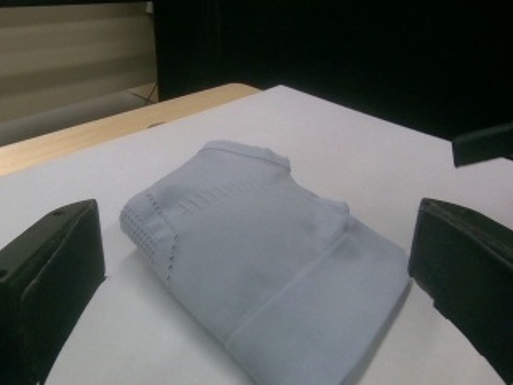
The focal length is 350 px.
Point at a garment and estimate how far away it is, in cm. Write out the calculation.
Location: (286, 276)
Edge pixels: (180, 167), (368, 355)
Span in pixels = √((368 − 180)² + (355 − 167)²) = 266 px
Actual span ≈ 17.3 cm
Depth = focal length × actual span ÷ span in pixels = 350 × 17.3 ÷ 266 = 22.8 cm
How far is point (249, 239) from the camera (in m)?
0.215
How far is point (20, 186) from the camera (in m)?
0.317
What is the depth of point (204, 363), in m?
0.197
